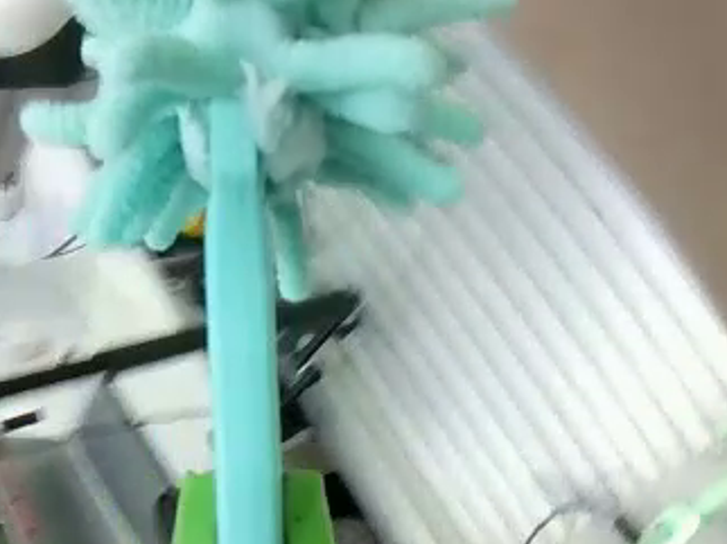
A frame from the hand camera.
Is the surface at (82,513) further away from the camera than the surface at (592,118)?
Yes
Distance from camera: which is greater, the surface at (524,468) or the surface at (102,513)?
It would be the surface at (102,513).
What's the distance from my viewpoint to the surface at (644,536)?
About 675 mm from the camera.
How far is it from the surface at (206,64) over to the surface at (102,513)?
Roughly 1089 mm.
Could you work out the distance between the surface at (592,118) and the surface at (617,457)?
It comes to 328 mm.
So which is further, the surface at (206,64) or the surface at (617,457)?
I think the surface at (617,457).
